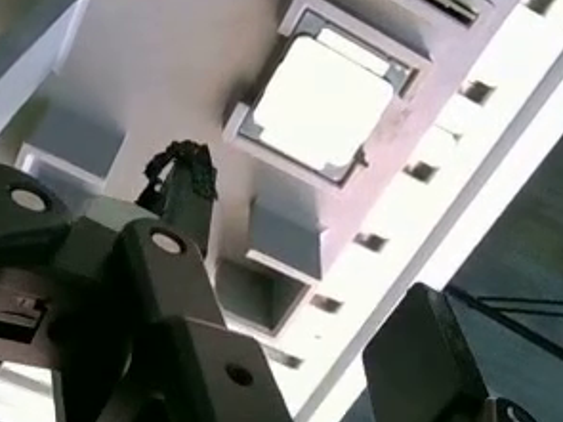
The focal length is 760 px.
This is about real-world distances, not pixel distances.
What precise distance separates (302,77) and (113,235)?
18.4 centimetres

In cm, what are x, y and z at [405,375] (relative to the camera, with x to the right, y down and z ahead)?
(2.4, 3.2, 14.6)

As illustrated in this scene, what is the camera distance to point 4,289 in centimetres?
10.0

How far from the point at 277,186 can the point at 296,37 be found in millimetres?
69

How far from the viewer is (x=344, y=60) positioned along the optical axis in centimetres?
28.7

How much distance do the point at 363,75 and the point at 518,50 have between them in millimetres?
66

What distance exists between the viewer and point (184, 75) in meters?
0.31

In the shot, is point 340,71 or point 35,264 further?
point 340,71

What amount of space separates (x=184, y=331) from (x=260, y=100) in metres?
0.21

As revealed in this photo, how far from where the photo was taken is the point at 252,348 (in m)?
0.10

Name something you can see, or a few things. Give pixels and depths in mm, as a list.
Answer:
- cpu (321, 102): 295 mm

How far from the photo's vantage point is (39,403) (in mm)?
398

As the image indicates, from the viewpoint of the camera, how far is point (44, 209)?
0.11m

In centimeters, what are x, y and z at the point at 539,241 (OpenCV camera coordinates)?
(44.1, 5.5, 131.7)

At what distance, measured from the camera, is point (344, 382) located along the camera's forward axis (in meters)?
0.39

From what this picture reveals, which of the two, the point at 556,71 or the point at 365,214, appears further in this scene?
the point at 365,214

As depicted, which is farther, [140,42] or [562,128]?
[562,128]

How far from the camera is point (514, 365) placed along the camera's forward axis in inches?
57.19
